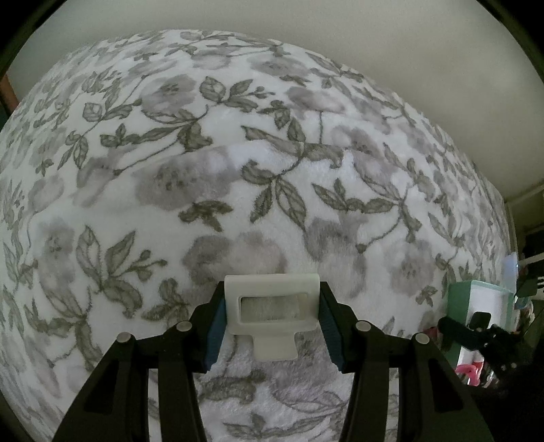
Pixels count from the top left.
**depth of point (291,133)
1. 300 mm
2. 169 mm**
2. 169 mm

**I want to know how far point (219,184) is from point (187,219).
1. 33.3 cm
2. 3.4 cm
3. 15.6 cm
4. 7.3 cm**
2. 3.4 cm

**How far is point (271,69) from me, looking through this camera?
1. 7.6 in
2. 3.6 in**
1. 7.6 in

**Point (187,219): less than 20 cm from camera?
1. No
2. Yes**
2. Yes

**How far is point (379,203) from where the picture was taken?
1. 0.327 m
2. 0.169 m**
2. 0.169 m

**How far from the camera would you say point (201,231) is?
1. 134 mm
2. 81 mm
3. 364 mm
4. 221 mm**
1. 134 mm

